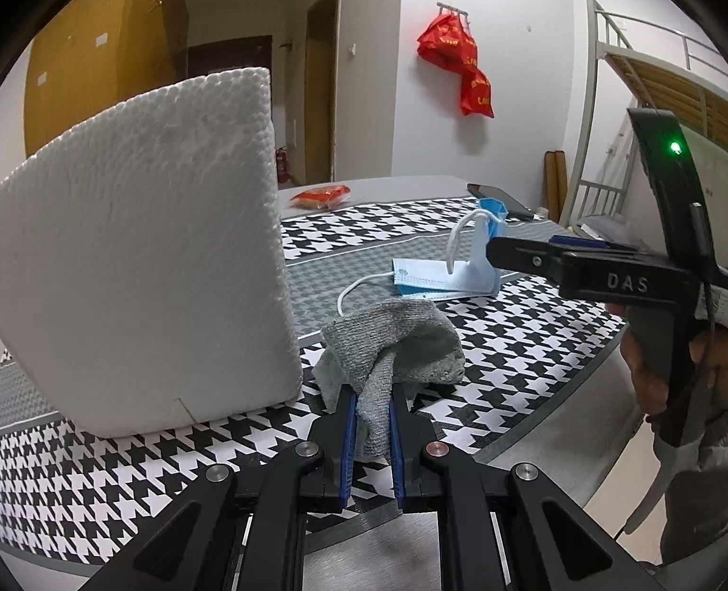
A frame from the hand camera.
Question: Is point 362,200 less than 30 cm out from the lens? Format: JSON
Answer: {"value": false}

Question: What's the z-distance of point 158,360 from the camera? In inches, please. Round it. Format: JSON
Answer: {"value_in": 4}

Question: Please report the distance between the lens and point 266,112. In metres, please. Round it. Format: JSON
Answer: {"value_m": 0.08}

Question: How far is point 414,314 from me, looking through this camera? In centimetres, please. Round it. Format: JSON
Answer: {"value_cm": 12}

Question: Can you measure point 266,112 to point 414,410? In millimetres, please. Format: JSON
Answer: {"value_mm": 161}

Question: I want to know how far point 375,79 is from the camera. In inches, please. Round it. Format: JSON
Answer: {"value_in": 49}

